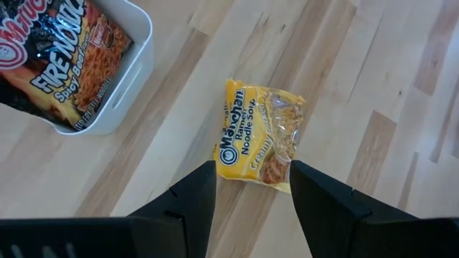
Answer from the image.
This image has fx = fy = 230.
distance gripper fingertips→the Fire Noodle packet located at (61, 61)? 0.201 meters
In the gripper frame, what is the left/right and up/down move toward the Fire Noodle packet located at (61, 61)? left: 0.160 meters, up: 0.044 meters
